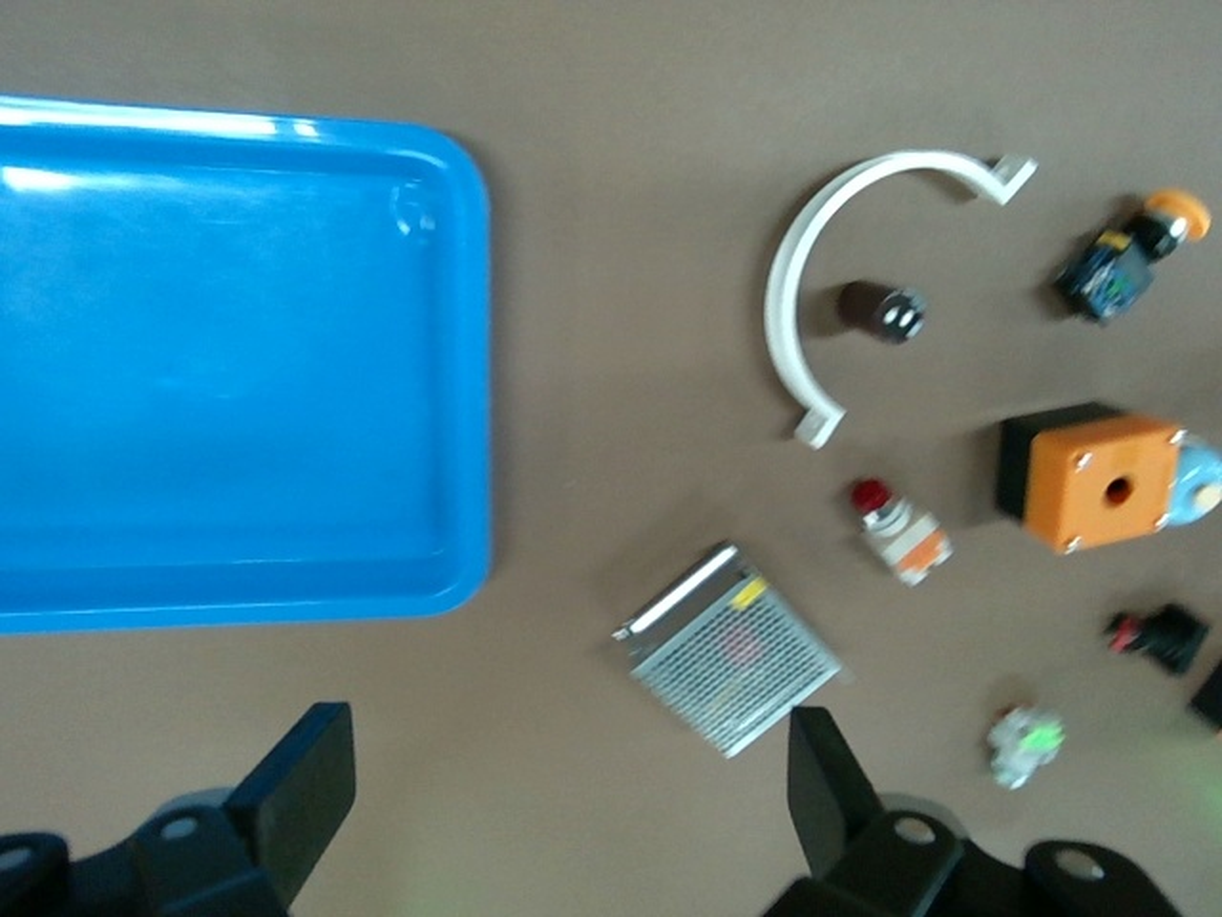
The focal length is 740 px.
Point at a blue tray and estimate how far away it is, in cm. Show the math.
Location: (243, 297)
Opposite edges: (245, 115), (245, 621)
Size in the image = 621 - 115 = 506 px
Physical size ≈ 26.4 cm
Depth = focal length × physical size / size in the image = 740 × 26.4 / 506 = 38.6 cm
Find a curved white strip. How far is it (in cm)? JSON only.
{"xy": [995, 182], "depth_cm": 40.7}
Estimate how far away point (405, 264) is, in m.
0.390
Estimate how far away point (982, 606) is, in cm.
55.5
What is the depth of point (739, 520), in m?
0.489
